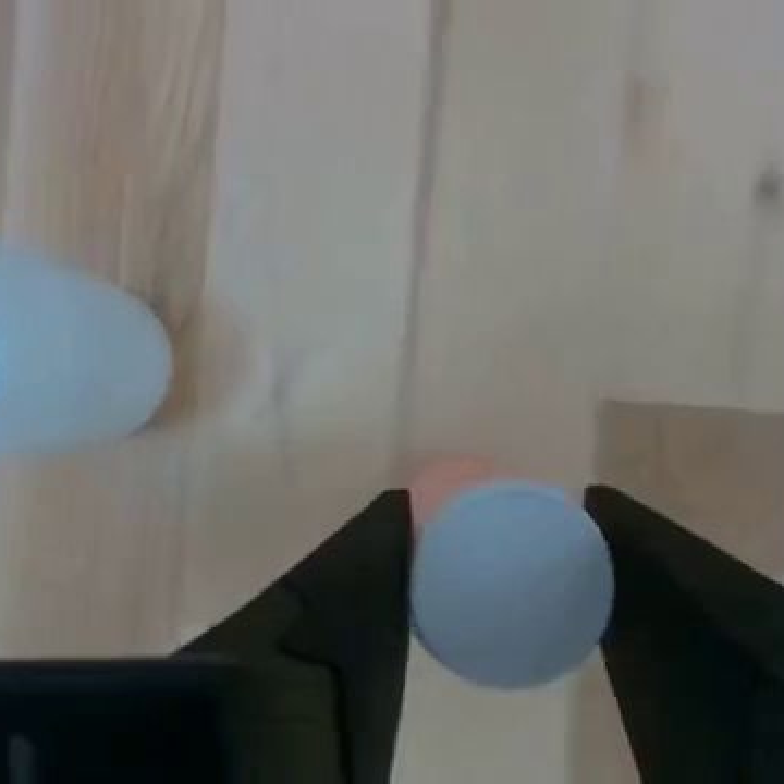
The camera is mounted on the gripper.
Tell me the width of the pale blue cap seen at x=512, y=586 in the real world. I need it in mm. 25 millimetres
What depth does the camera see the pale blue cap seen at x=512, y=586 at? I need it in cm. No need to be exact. 9 centimetres
